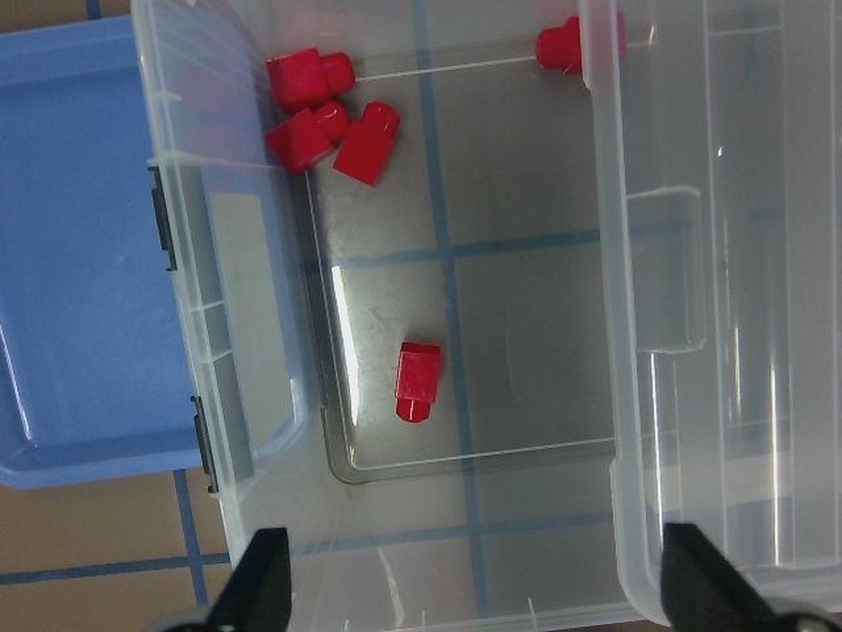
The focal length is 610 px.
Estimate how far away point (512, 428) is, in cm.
49.9
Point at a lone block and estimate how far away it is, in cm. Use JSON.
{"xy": [417, 382], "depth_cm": 45.5}
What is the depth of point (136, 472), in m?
0.458
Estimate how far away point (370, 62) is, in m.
0.430
